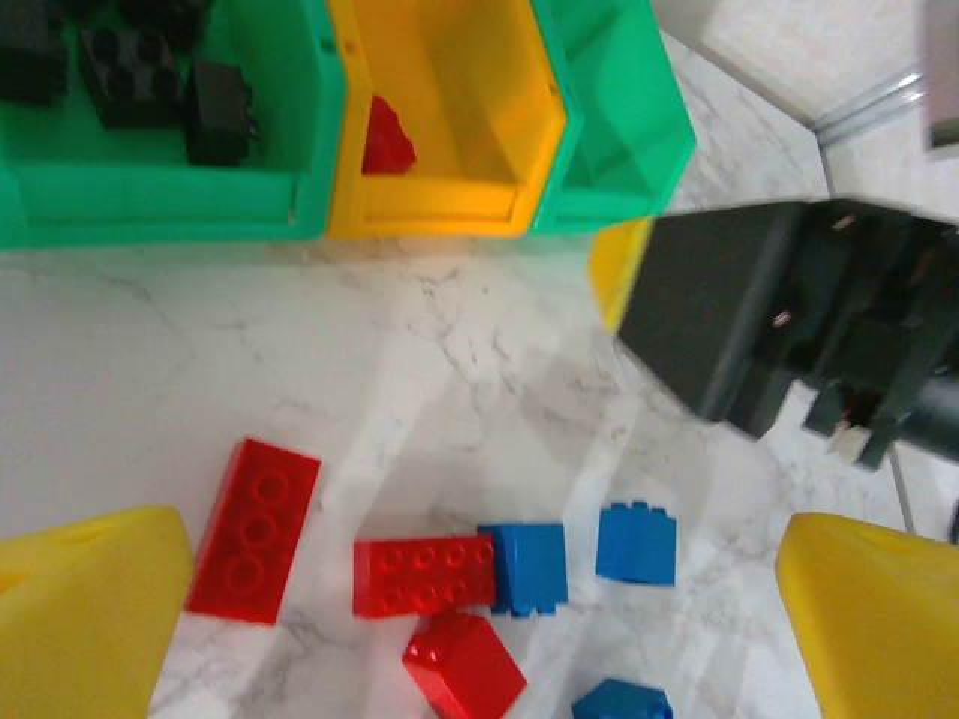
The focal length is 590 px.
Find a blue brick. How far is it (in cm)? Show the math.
Location: (525, 566)
Opposite edges: (520, 524), (527, 616)
Apparent span = √((527 − 520)² + (616 − 524)²) = 92 px
True span ≈ 4.2 cm
Distance = focal length × true span ÷ apparent span = 590 × 4.2 ÷ 92 = 26.9 cm
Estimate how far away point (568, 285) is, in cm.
38.6
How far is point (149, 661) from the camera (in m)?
0.086
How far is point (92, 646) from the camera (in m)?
0.074
